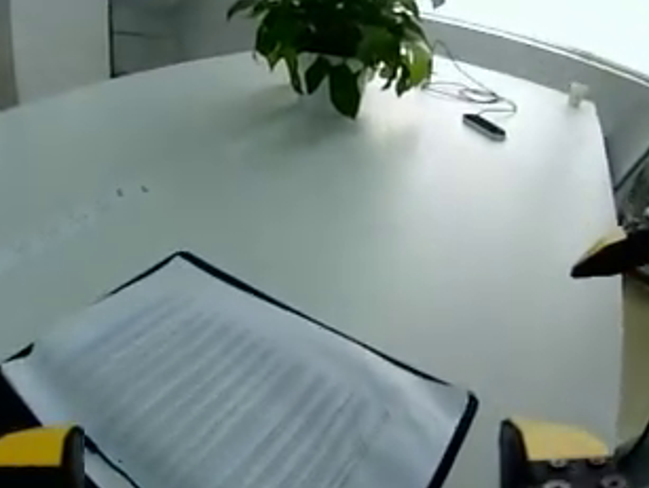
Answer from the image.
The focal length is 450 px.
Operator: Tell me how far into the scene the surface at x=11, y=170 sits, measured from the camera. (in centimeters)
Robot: The estimated depth of the surface at x=11, y=170 from the camera is 55.7 centimeters.
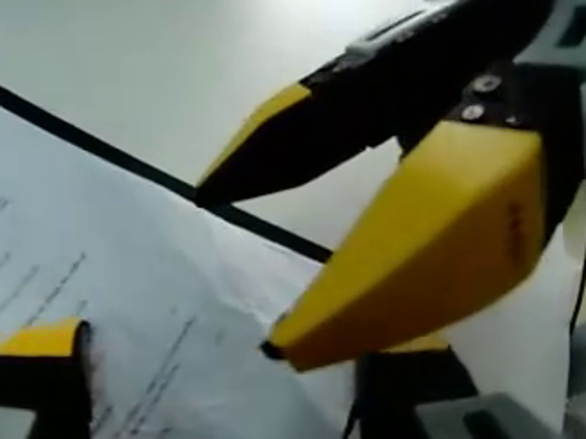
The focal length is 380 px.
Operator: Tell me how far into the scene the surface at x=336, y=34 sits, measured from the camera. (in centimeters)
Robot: The estimated depth of the surface at x=336, y=34 from the camera is 31.5 centimeters.
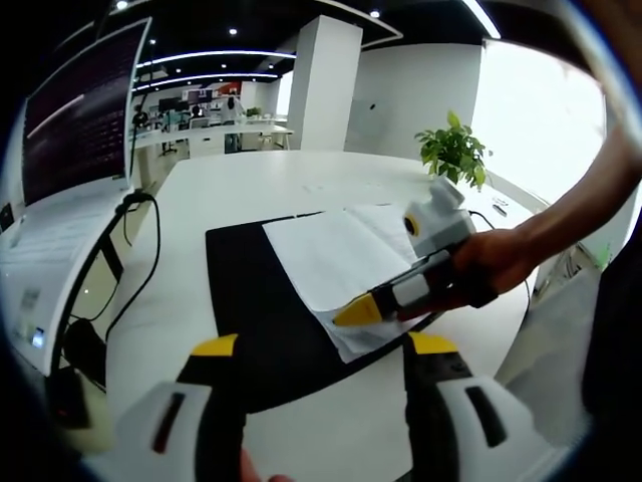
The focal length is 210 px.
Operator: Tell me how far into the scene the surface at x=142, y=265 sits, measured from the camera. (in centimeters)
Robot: The estimated depth of the surface at x=142, y=265 from the camera is 25.2 centimeters.
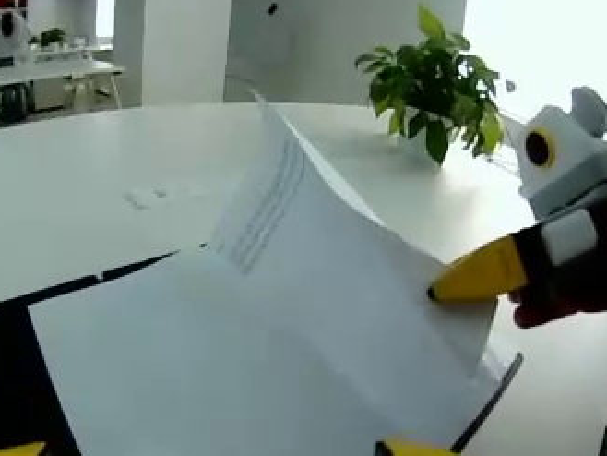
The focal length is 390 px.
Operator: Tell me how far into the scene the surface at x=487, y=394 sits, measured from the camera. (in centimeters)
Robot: The estimated depth of the surface at x=487, y=394 from the camera is 28.2 centimeters.
